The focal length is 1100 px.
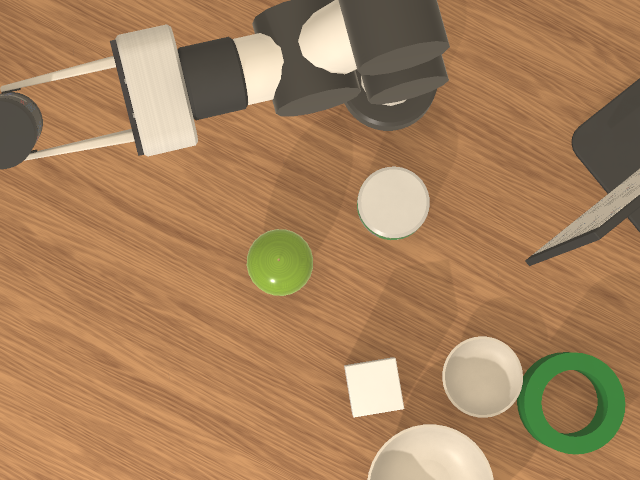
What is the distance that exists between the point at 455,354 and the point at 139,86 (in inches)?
19.43

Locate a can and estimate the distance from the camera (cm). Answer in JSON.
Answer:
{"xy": [393, 203], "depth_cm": 129.1}

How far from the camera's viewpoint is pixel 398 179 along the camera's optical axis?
4.245 feet

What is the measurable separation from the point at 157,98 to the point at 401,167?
0.344 metres

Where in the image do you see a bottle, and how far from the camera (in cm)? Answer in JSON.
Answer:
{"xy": [18, 128], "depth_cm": 96.5}

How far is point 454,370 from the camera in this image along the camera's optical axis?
1301 mm

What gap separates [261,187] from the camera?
1.329 m

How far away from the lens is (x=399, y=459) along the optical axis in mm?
1290

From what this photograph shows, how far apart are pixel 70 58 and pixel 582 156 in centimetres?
63.3

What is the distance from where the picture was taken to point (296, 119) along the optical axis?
1.337 m

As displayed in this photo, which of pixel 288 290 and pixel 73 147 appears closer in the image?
pixel 73 147

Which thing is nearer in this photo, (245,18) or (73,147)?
(73,147)

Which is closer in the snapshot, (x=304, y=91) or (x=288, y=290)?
(x=304, y=91)

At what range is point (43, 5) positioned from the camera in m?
1.351

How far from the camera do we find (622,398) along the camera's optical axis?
125.7 centimetres

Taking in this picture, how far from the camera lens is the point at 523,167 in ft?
4.365

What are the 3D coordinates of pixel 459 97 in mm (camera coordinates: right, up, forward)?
(170, 174, 1339)

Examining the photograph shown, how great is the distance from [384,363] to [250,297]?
0.184m

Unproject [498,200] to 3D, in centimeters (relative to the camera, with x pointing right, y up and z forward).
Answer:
(21.6, 4.8, 132.7)
